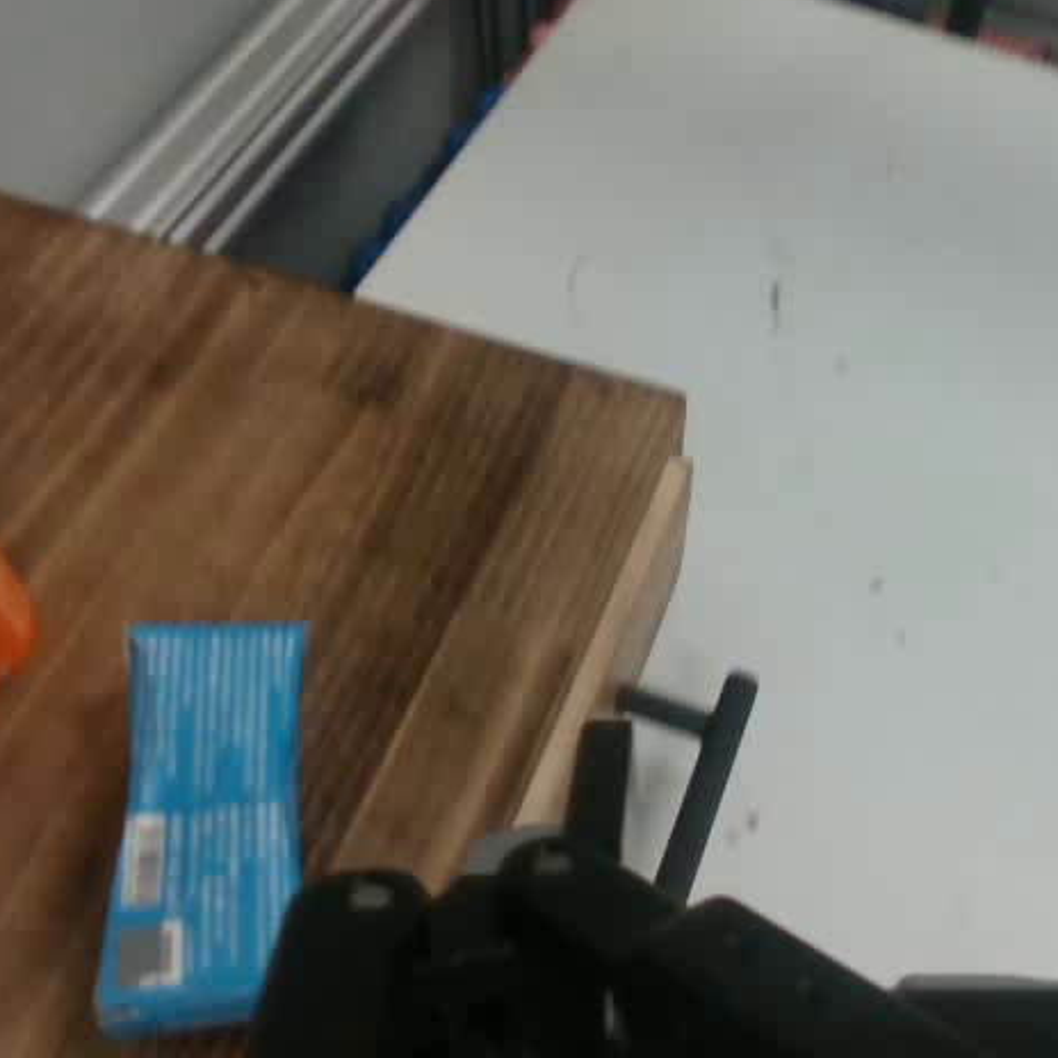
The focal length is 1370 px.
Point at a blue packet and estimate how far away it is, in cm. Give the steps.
Position in the image: (206, 881)
Opposite edges: (125, 824), (298, 840)
Apparent size = sqrt((298 - 125)**2 + (840 - 824)**2) = 174 px
True size ~ 5.2 cm
Depth = focal length * true size / apparent size = 1370 * 5.2 / 174 = 40.9 cm
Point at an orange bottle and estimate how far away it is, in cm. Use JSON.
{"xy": [3, 603], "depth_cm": 47.8}
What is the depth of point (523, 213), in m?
0.819
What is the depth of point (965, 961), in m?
0.600
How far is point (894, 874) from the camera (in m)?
0.618
